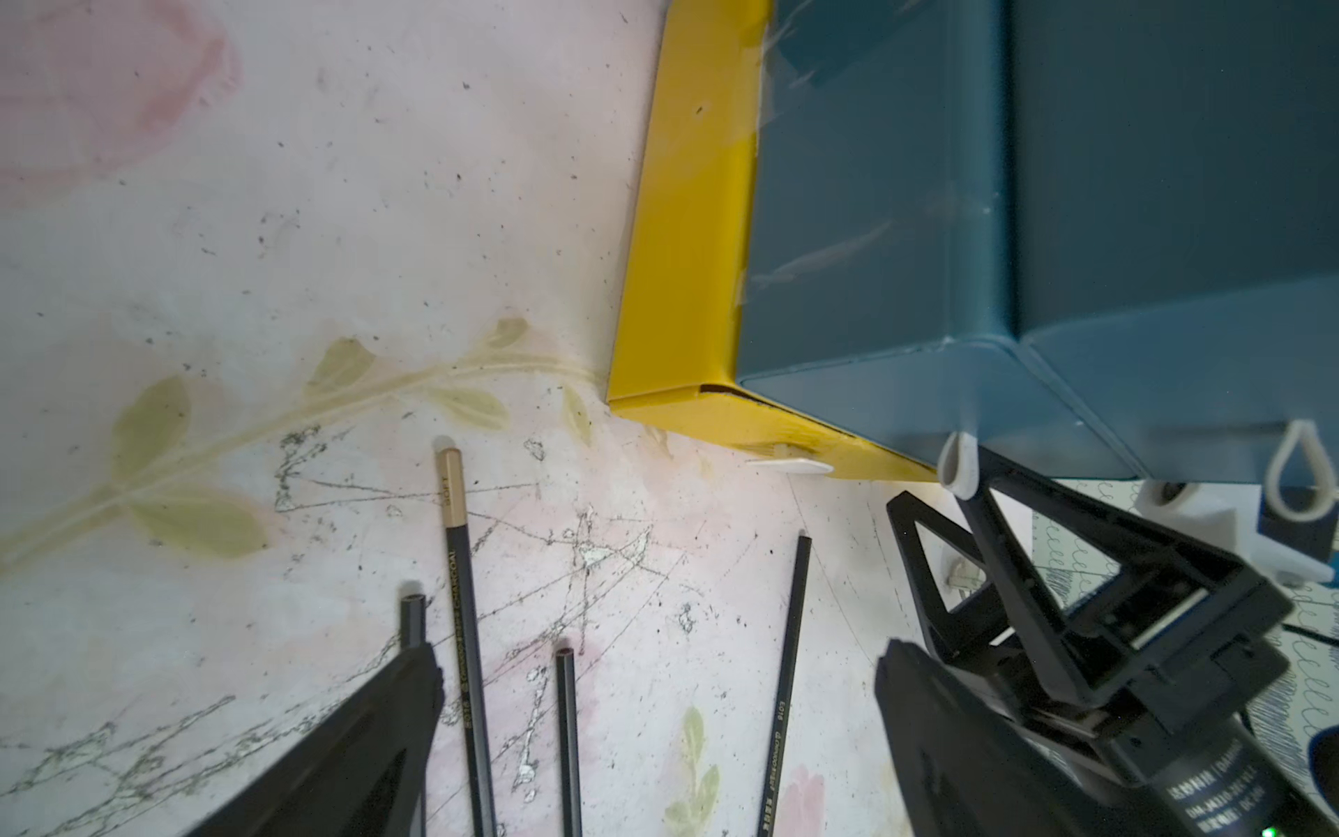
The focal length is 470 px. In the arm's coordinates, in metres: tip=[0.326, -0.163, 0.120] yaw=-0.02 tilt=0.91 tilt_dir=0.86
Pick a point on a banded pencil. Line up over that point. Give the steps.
Banded pencil: pixel (461, 580)
Where the gripper would land: (484, 596)
Gap right in the picture ≈ -0.010 m
Gap up in the picture ≈ 0.007 m
Picture right, in the arm's axes = (cos(yaw), sin(yaw)) = (cos(-0.02), sin(-0.02)) = (1.000, -0.020)
Picture up, in the arm's axes = (-sin(yaw), cos(yaw)) = (0.020, 1.000)
Move = gap right × picture right + gap up × picture up = -0.010 × (1.000, -0.020) + 0.007 × (0.020, 1.000) = (-0.010, 0.007) m
Goal = tip + move = (0.326, -0.163) + (-0.010, 0.007) = (0.316, -0.156) m
Distance to move = √((-0.010)² + 0.007²) = 0.012 m
Lined up to begin with (within 0.02 m)? 0.012 < 0.02, so yes
